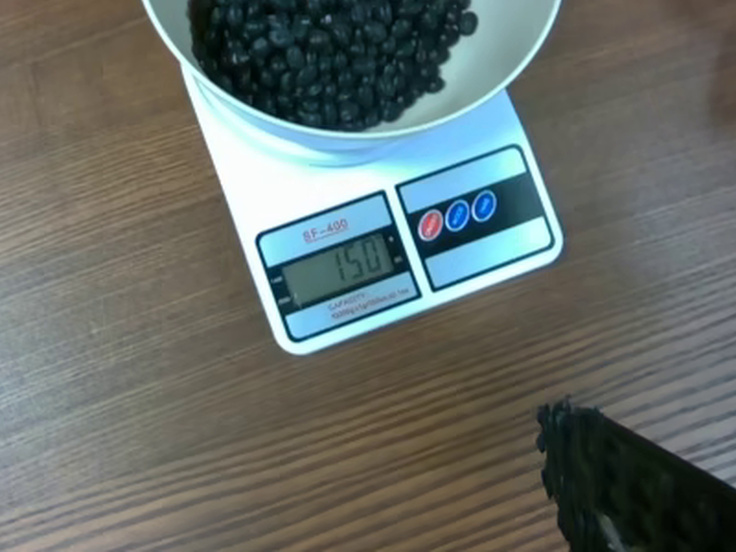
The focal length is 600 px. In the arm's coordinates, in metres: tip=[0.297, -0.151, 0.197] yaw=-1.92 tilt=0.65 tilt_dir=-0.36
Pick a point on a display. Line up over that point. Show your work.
Display: pixel (356, 264)
Going straight down, the gripper lands at: (276, 371)
Error right in the image ≈ 0.037 m
Error up in the image ≈ 0.052 m
Image right, in the arm's axes = (cos(yaw), sin(yaw)) = (cos(-1.92), sin(-1.92)) = (-0.342, -0.940)
Image up, in the arm's axes = (-sin(yaw), cos(yaw)) = (0.940, -0.342)
Move = error right · image right + error up · image up = 0.037 · (-0.342, -0.940) + 0.052 · (0.940, -0.342) = (0.036, -0.053) m
Target = tip + move = (0.297, -0.151) + (0.036, -0.053) = (0.333, -0.204) m
Distance to move = √(0.036² + (-0.053)²) = 0.064 m
Lined up before moving (within 0.02 m)? 0.064 ≥ 0.02, so no
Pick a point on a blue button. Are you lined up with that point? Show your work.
Blue button: pixel (486, 201)
Going straight down, the gripper lands at: (276, 371)
Error right in the image ≈ 0.104 m
Error up in the image ≈ 0.084 m
Image right, in the arm's axes = (cos(yaw), sin(yaw)) = (cos(-1.92), sin(-1.92)) = (-0.342, -0.940)
Image up, in the arm's axes = (-sin(yaw), cos(yaw)) = (0.940, -0.342)
Move = error right · image right + error up · image up = 0.104 · (-0.342, -0.940) + 0.084 · (0.940, -0.342) = (0.043, -0.126) m
Target = tip + move = (0.297, -0.151) + (0.043, -0.126) = (0.340, -0.277) m
Distance to move = √(0.043² + (-0.126)²) = 0.133 m
Lined up (within 0.02 m)? 0.133 ≥ 0.02, so no
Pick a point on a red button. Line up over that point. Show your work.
Red button: pixel (433, 219)
Going straight down, the gripper lands at: (276, 371)
Error right in the image ≈ 0.076 m
Error up in the image ≈ 0.074 m
Image right, in the arm's axes = (cos(yaw), sin(yaw)) = (cos(-1.92), sin(-1.92)) = (-0.342, -0.940)
Image up, in the arm's axes = (-sin(yaw), cos(yaw)) = (0.940, -0.342)
Move = error right · image right + error up · image up = 0.076 · (-0.342, -0.940) + 0.074 · (0.940, -0.342) = (0.044, -0.097) m
Target = tip + move = (0.297, -0.151) + (0.044, -0.097) = (0.341, -0.248) m
Distance to move = √(0.044² + (-0.097)²) = 0.107 m
Lined up before moving (within 0.02 m)? 0.107 ≥ 0.02, so no
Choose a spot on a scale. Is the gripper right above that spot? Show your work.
Scale: pixel (383, 230)
Going straight down, the gripper lands at: (276, 371)
Error right in the image ≈ 0.052 m
Error up in the image ≈ 0.068 m
Image right, in the arm's axes = (cos(yaw), sin(yaw)) = (cos(-1.92), sin(-1.92)) = (-0.342, -0.940)
Image up, in the arm's axes = (-sin(yaw), cos(yaw)) = (0.940, -0.342)
Move = error right · image right + error up · image up = 0.052 · (-0.342, -0.940) + 0.068 · (0.940, -0.342) = (0.046, -0.072) m
Target = tip + move = (0.297, -0.151) + (0.046, -0.072) = (0.343, -0.223) m
Distance to move = √(0.046² + (-0.072)²) = 0.085 m
Lined up (within 0.02 m)? 0.085 ≥ 0.02, so no
